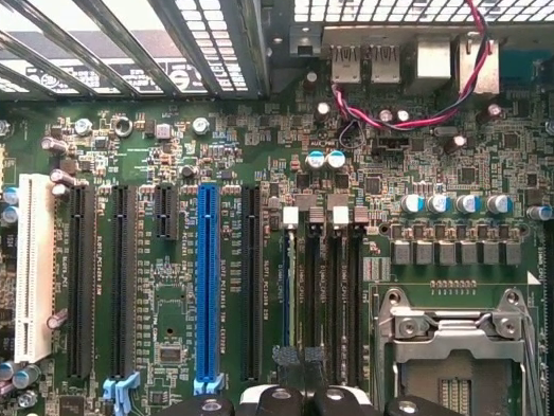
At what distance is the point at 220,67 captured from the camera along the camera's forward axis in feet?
0.527

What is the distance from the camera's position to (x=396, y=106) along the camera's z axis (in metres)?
0.200

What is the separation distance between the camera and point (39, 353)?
193 mm

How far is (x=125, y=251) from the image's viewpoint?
197 millimetres

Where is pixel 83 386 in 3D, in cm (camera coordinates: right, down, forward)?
(-9.4, 8.7, 20.3)

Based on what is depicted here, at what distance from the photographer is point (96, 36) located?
0.137 metres

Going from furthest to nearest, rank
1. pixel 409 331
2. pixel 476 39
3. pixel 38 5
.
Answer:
1. pixel 409 331
2. pixel 476 39
3. pixel 38 5

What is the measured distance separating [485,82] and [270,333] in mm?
148

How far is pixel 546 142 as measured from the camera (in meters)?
0.200

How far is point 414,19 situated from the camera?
163 millimetres

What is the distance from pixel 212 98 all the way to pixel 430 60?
0.102 metres

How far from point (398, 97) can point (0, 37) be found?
0.164m

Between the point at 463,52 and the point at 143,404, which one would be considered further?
the point at 143,404

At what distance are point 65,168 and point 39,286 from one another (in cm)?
5.7

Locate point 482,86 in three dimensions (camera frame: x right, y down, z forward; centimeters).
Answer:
(8.6, -5.1, 17.2)

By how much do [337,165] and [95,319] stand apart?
137 mm

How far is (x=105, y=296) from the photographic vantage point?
203 mm

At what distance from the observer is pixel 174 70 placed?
0.559ft

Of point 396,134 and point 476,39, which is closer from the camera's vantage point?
point 476,39

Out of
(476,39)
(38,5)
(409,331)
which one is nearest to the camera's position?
(38,5)

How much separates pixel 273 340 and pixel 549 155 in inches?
6.33

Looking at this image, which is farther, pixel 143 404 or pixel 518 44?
pixel 143 404

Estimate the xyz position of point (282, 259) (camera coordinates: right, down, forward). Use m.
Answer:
(0.003, 0.025, 0.202)
